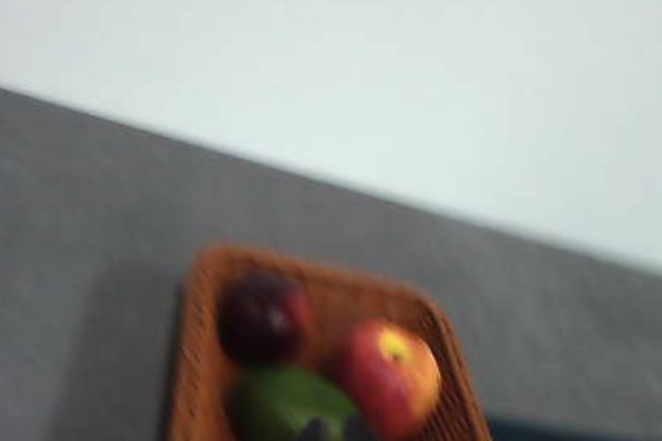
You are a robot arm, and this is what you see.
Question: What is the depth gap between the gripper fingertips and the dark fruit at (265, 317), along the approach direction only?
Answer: Still 0.339 m.

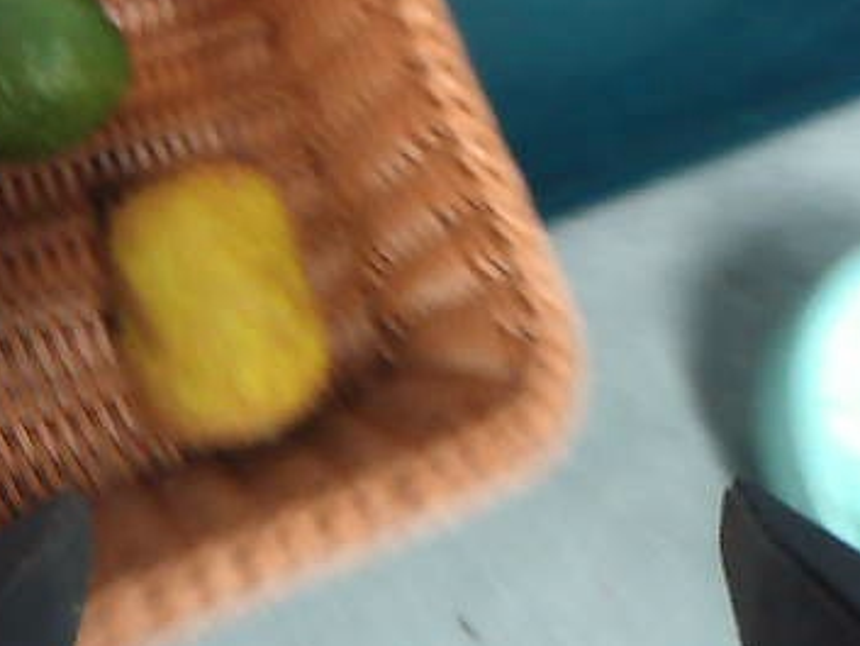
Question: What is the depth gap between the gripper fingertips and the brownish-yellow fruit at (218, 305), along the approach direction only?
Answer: Still 0.146 m.

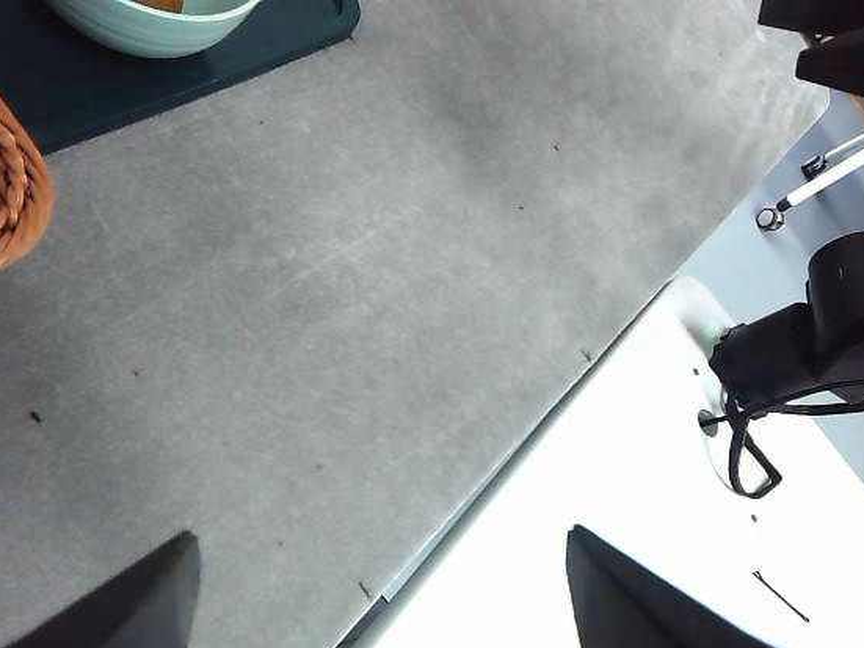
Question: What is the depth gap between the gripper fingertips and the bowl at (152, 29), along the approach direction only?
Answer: Still 0.238 m.

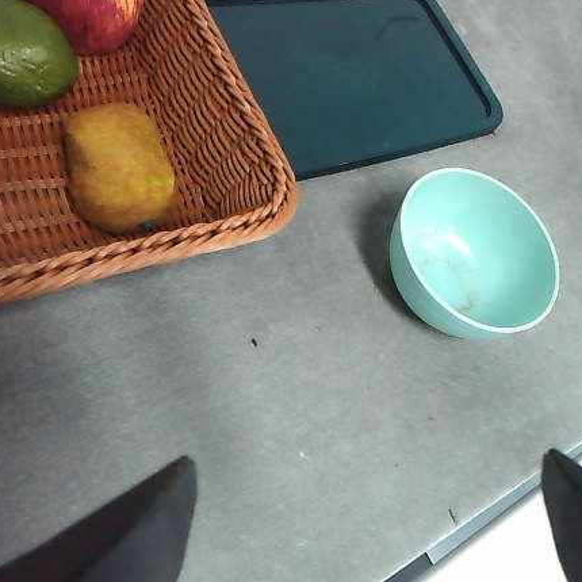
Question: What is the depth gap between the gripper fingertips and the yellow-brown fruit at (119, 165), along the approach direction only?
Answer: Still 0.227 m.

